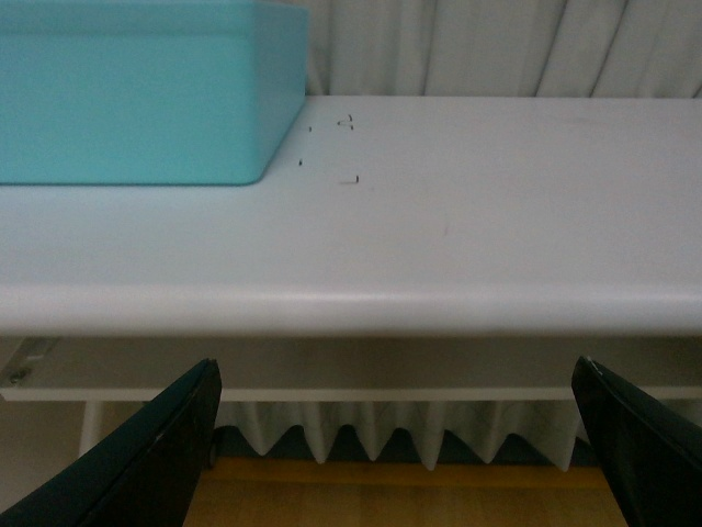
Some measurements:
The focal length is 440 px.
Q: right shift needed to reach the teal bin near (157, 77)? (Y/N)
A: N
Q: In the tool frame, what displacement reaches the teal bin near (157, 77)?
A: left 132 mm, up 37 mm and forward 225 mm
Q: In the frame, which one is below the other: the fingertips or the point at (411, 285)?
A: the fingertips
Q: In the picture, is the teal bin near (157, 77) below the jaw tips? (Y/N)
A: N
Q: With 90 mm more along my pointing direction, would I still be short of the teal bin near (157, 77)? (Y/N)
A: Y
